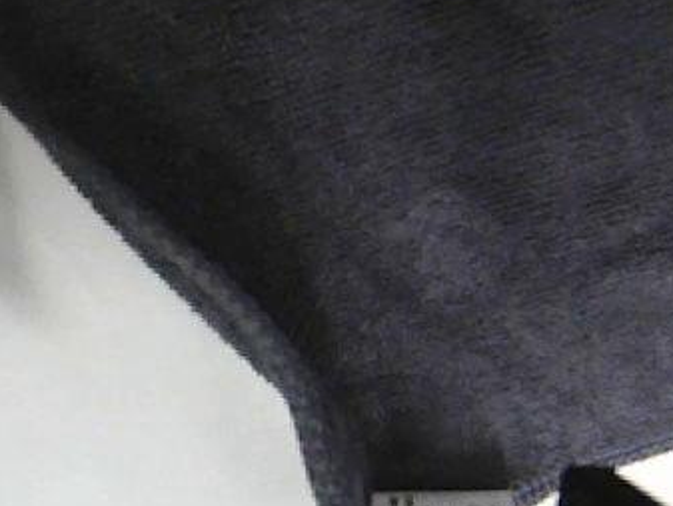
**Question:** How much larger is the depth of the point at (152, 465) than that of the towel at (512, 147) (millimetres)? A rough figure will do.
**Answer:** 27

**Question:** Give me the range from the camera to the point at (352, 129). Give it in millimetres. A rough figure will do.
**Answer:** 152

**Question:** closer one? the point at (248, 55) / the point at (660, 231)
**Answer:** point at (248, 55)

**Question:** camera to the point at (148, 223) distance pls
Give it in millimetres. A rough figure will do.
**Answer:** 149

